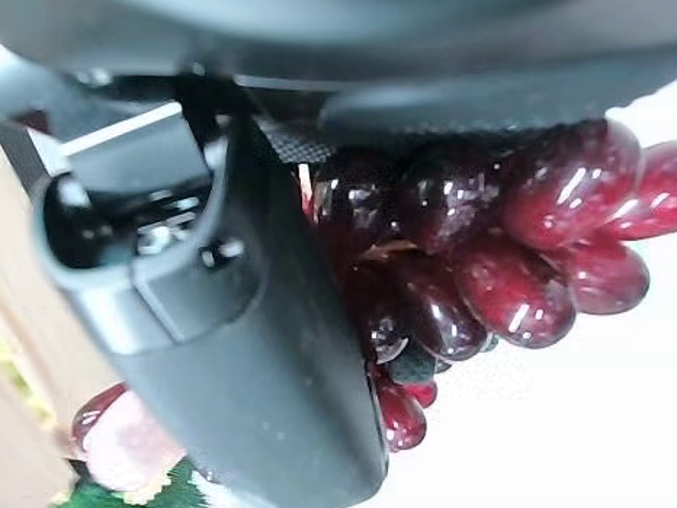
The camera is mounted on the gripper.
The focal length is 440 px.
For this image, determine the depth of pixel (592, 244). Give it in inches. Number only. 3.8
Farther one, pixel (28, 285) or pixel (53, 230)? pixel (28, 285)
Is pixel (352, 333) nearer the camera than pixel (50, 263) is? Return a boolean. false
Quick one: depth of pixel (340, 291), in inches? Number only. 3.6
If I drew a straight line from pixel (352, 333) to pixel (28, 285), how long would it be, in inches? Number only. 9.6
